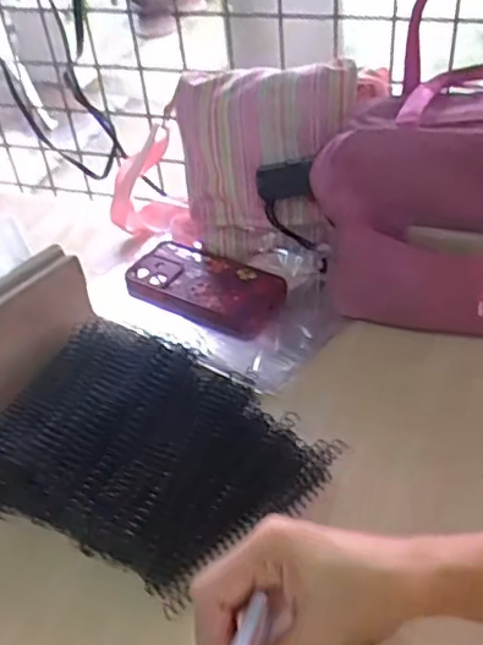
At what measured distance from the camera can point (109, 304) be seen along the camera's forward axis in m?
0.746

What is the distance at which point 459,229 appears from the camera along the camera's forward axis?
0.631 metres

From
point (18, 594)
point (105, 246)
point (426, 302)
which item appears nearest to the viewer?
point (18, 594)

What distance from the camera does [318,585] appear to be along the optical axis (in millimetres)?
302

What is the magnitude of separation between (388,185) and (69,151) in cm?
47.1

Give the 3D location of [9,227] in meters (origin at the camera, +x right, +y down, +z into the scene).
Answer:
(-0.242, -0.097, 0.728)

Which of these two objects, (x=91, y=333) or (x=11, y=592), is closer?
(x=11, y=592)

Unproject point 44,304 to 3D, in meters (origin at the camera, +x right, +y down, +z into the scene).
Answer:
(-0.168, -0.014, 0.589)

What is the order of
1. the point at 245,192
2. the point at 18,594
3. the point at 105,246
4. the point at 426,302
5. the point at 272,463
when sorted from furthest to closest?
the point at 105,246 > the point at 245,192 > the point at 426,302 > the point at 272,463 > the point at 18,594

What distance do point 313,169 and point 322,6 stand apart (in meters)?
0.171

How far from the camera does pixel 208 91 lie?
73.3cm

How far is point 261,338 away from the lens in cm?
67.2

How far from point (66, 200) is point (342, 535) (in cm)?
77.2

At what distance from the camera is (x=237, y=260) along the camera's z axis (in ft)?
2.578

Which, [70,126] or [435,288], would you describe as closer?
[435,288]

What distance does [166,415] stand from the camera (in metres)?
0.537

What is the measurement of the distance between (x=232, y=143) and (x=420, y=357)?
0.939 feet

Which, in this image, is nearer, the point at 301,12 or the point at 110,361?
the point at 110,361

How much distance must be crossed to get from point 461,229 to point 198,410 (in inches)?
11.41

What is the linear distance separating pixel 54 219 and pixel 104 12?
0.238 meters

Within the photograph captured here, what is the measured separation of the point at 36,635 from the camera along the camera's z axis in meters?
0.437

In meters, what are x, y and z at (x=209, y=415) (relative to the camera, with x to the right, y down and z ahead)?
(-0.025, 0.074, 0.538)

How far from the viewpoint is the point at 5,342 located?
1.896 feet
